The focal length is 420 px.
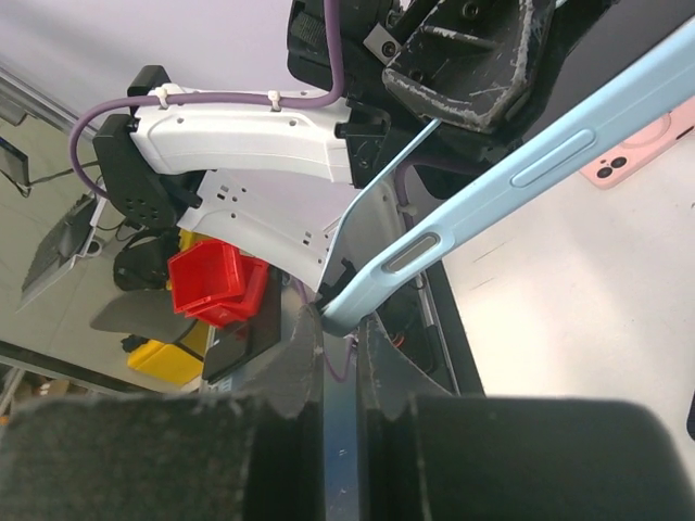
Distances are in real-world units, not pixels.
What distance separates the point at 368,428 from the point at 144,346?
288.0 centimetres

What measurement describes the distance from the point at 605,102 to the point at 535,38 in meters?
0.038

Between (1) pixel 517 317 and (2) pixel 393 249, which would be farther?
(1) pixel 517 317

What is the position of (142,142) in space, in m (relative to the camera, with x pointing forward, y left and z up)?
(0.335, 0.164, 0.098)

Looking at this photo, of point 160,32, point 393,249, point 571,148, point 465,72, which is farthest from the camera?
point 160,32

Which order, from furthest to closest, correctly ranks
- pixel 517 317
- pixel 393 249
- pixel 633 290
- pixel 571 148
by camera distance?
pixel 517 317
pixel 633 290
pixel 393 249
pixel 571 148

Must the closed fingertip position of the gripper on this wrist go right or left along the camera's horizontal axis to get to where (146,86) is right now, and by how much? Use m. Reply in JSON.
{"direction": "left", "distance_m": 0.163}

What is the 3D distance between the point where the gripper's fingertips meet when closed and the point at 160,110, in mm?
273

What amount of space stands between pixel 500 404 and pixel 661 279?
1.559 ft

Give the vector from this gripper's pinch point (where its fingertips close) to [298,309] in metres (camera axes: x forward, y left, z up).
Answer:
(0.665, 0.095, -0.067)

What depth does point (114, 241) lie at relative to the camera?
2.721 ft

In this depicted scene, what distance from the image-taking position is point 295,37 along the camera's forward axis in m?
0.237

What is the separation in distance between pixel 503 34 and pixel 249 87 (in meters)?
0.625

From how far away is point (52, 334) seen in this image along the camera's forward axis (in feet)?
7.775

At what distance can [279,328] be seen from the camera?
810mm

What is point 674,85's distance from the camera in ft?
0.239

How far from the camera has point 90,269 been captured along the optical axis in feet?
8.693

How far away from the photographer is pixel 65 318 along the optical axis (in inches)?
96.21

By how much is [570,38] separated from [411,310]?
50.6 cm

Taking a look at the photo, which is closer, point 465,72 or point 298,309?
point 465,72

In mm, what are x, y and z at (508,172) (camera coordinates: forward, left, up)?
(88, -34, 20)

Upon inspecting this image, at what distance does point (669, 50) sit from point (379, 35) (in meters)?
0.120

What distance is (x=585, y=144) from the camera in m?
0.081

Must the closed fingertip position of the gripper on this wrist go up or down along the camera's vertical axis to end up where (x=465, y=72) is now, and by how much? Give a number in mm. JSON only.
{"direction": "up", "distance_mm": 78}

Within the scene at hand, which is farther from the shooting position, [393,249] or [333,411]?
[333,411]

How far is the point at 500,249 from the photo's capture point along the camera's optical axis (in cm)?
56.2

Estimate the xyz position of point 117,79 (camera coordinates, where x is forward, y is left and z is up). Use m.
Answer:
(0.646, 0.355, 0.287)
